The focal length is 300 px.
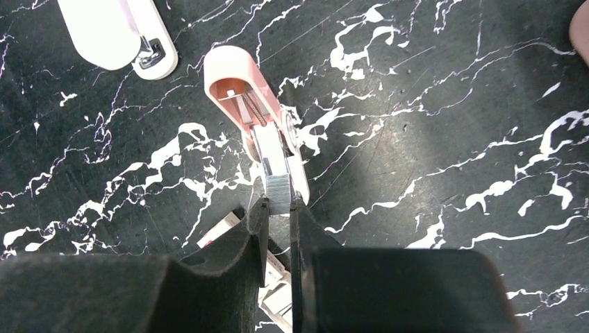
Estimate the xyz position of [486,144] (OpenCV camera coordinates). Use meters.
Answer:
(0.114, -0.015, 0.178)

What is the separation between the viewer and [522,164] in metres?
0.18

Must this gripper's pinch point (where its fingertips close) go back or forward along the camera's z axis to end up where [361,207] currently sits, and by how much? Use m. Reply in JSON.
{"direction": "forward", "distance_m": 0.046}

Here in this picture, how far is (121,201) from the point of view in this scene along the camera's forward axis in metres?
0.22

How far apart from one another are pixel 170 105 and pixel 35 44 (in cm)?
10.8

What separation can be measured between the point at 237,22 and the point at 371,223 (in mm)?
154

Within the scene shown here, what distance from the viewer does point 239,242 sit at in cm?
8.9

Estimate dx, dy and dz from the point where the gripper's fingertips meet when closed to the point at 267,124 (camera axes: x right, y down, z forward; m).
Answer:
(-0.006, -0.040, 0.000)

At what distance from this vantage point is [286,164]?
0.507 feet

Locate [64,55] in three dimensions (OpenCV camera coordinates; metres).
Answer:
(-0.161, -0.080, 0.208)

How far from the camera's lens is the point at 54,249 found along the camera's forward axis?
239mm

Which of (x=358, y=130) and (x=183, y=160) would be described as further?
(x=183, y=160)

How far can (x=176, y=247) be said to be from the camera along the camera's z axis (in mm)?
222

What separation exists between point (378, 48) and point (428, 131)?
5.7 centimetres

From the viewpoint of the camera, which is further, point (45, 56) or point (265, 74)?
point (45, 56)

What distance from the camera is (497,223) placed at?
0.18 metres

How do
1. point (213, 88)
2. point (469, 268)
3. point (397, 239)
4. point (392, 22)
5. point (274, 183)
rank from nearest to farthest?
1. point (469, 268)
2. point (213, 88)
3. point (274, 183)
4. point (392, 22)
5. point (397, 239)

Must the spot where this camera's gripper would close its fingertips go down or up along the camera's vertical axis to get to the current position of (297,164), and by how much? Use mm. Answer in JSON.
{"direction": "up", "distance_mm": 21}

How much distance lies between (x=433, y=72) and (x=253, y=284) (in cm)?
15.7

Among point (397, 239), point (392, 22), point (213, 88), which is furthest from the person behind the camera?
point (397, 239)

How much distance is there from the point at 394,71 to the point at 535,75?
0.253ft

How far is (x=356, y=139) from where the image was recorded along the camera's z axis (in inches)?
7.42

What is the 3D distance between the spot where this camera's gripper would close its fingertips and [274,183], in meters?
0.01

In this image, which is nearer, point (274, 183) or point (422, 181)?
point (274, 183)

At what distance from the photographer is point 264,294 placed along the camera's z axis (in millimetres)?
198

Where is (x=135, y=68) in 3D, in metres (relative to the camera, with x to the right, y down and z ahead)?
(-0.103, -0.065, 0.192)

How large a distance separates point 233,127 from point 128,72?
0.271 feet
